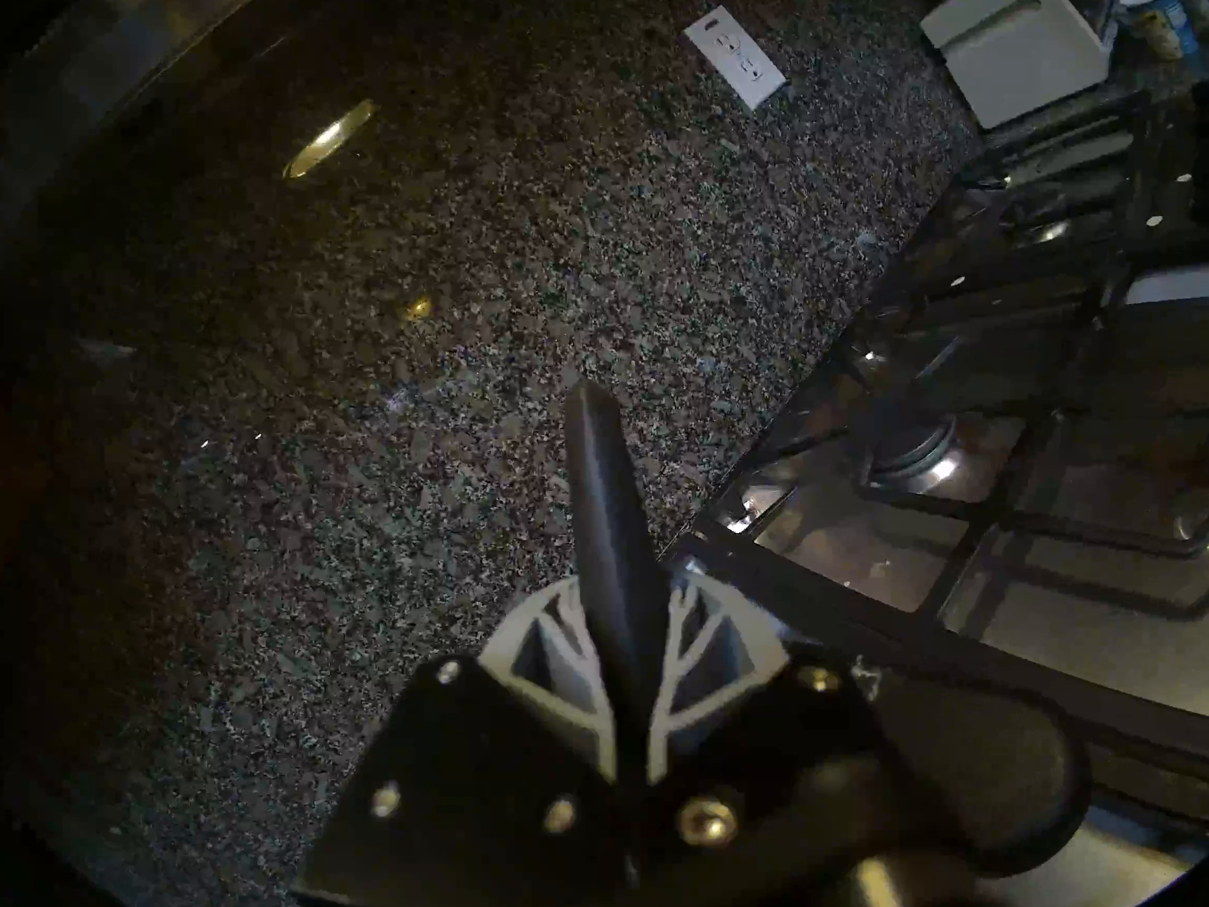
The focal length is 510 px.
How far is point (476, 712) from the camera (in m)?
0.07
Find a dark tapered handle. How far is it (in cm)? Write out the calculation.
Position in the image: (601, 481)
Edge pixels: (576, 570), (653, 547)
Size in the image = sqrt((653 - 576)^2 + (570 - 547)^2) = 80 px
Physical size: about 1.7 cm
Depth = focal length * physical size / size in the image = 510 * 1.7 / 80 = 10.8 cm
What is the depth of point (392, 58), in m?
0.40
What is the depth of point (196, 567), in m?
0.37
